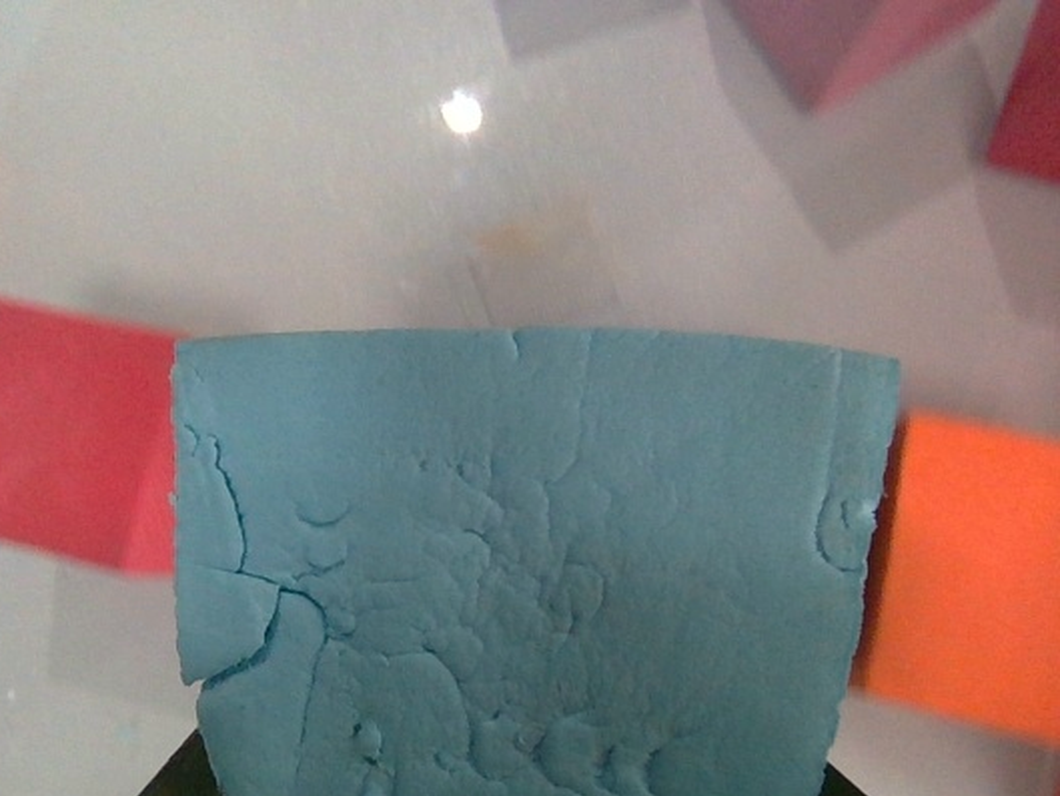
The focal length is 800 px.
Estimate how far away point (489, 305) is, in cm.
24.3
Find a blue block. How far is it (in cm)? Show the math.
Position in the image: (519, 590)
Edge pixels: (181, 645), (854, 645)
Size in the image = 854 - 181 = 673 px
Actual size ≈ 5.8 cm
Depth = focal length · actual size / size in the image = 800 · 5.8 / 673 = 6.9 cm
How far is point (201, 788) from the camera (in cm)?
7.3
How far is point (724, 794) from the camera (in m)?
0.068
